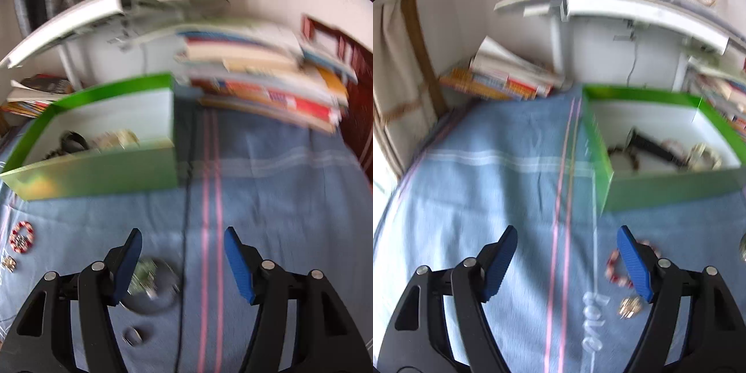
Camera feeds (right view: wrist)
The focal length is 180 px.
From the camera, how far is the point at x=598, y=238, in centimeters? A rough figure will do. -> The point at x=598, y=238 sits about 19 centimeters away.
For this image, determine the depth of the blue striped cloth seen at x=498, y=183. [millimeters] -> About 238 millimeters.
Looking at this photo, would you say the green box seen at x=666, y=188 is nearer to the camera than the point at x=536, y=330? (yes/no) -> no
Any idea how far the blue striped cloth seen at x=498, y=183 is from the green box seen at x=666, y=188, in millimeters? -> 214 millimeters
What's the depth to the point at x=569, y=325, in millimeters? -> The camera is 134 millimeters from the point at x=569, y=325.
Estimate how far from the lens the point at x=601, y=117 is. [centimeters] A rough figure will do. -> It's about 31 centimeters away.
